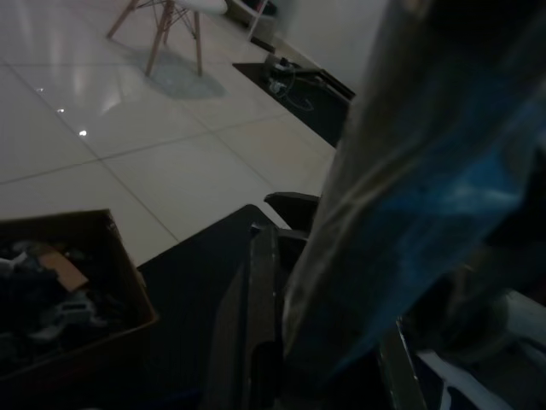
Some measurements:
Say the depth of point column 514, row 295.
[a] 15.6 inches [b] 30.3 inches [c] 59.1 inches [d] 8.0 inches
-> d
Say the depth of point column 52, row 308.
[a] 46.0 inches [b] 96.9 inches [c] 21.8 inches [d] 10.4 inches
-> c
Say the depth of point column 538, row 383.
[a] 3.1 inches [b] 8.2 inches [c] 5.1 inches
-> b
Say the depth of point column 124, row 266.
[a] 25.2 inches [b] 35.3 inches
-> a
Say the depth of point column 500, row 62.
[a] 1.4 inches [b] 2.7 inches [c] 5.3 inches
-> a
Say the depth of point column 225, row 325.
[a] 1.2 inches [b] 2.7 inches
-> b
At what distance from the camera does point column 116, row 309 appear?
[a] 11.4 inches [b] 5.4 inches [c] 24.2 inches
-> c
What's the distance between point column 538, row 383 and point column 52, row 308?
[a] 14.8 inches [b] 25.0 inches
-> b
